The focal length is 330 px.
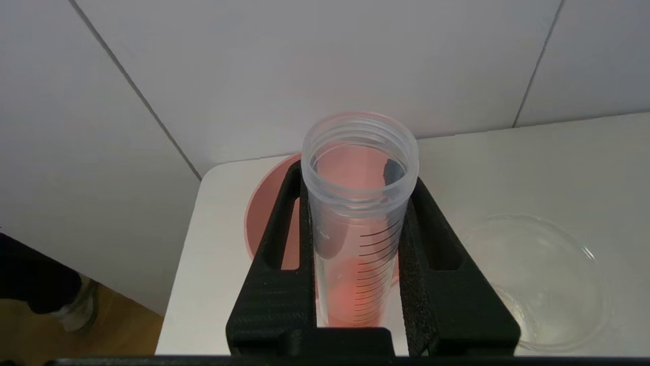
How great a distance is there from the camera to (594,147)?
1.143ft

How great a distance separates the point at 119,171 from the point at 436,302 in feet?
1.52

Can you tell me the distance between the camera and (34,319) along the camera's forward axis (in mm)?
1194

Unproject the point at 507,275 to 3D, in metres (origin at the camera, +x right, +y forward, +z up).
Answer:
(0.163, 0.286, -0.083)

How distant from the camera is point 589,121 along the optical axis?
369mm

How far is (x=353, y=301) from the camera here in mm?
127

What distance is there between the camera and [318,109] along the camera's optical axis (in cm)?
35.8

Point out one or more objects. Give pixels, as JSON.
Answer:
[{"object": "clear tube", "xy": [359, 214]}]

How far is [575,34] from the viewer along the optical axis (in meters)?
0.30

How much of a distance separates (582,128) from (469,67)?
6.33 inches

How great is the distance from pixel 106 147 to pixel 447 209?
0.40m

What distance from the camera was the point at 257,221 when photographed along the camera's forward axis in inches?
11.29

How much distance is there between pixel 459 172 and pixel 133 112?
0.36 meters

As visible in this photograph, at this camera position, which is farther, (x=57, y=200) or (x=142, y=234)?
(x=142, y=234)

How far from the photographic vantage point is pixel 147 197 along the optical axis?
0.48 m

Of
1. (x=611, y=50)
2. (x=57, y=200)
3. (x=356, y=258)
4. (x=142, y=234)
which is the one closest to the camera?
(x=356, y=258)

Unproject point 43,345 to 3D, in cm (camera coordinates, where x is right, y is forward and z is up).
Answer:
(-95.9, 112.2, -57.1)

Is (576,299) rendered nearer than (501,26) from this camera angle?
Yes
